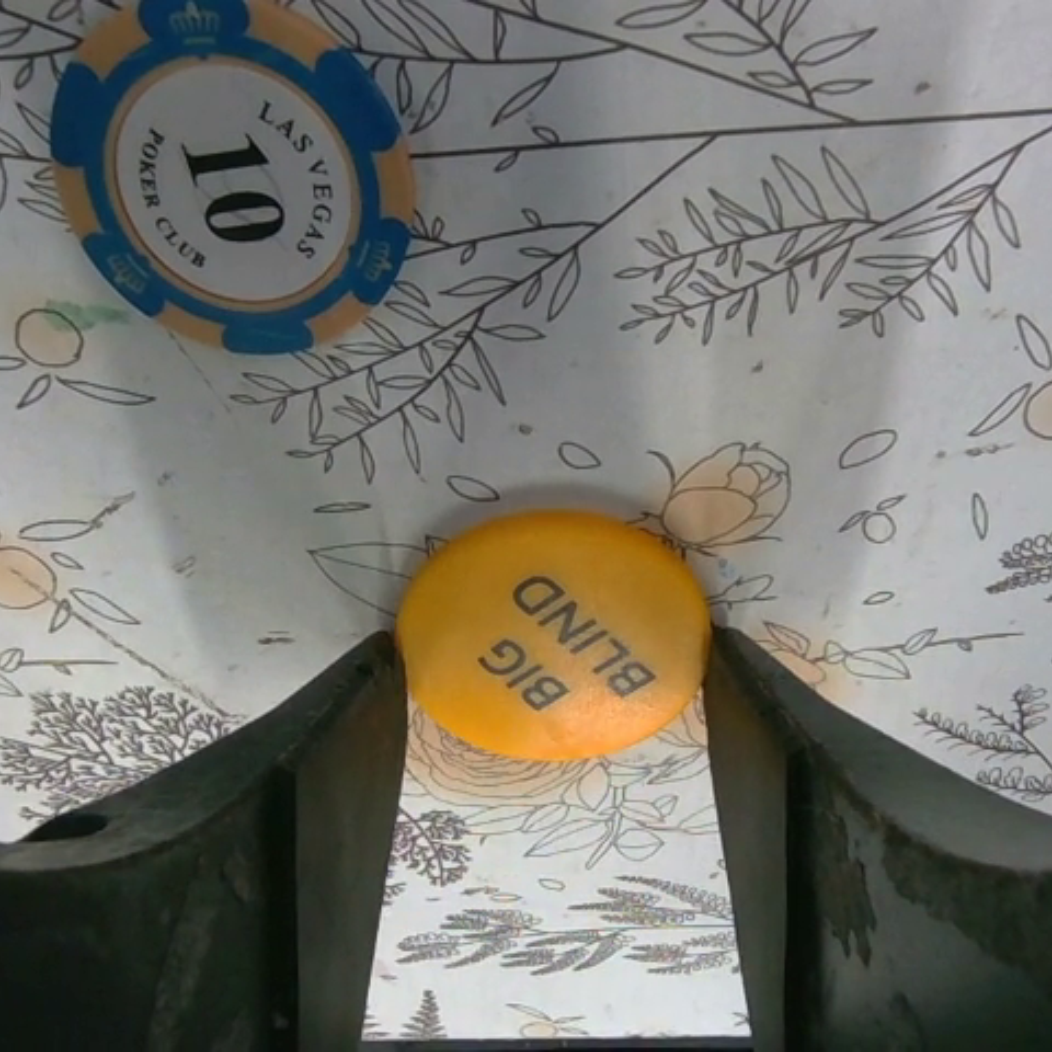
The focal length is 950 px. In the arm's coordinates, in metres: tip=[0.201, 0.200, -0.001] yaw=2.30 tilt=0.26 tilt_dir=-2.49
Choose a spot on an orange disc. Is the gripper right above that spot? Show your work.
Orange disc: pixel (555, 630)
Going straight down, the gripper lands at: (556, 653)
Offset right in the picture ≈ 0.000 m
Offset up in the picture ≈ 0.009 m
Picture right, in the arm's axes = (cos(yaw), sin(yaw)) = (cos(2.30), sin(2.30)) = (-0.666, 0.746)
Picture up, in the arm's axes = (-sin(yaw), cos(yaw)) = (-0.746, -0.666)
Move = offset right * picture right + offset up * picture up = 0.000 * (-0.666, 0.746) + 0.009 * (-0.746, -0.666) = (-0.007, -0.006) m
New position = tip + move = (0.201, 0.200) + (-0.007, -0.006) = (0.194, 0.194) m
Distance to move = sqrt((-0.007)^2 + (-0.006)^2) = 0.009 m
Lined up (within 0.02 m)? 0.009 < 0.02, so yes
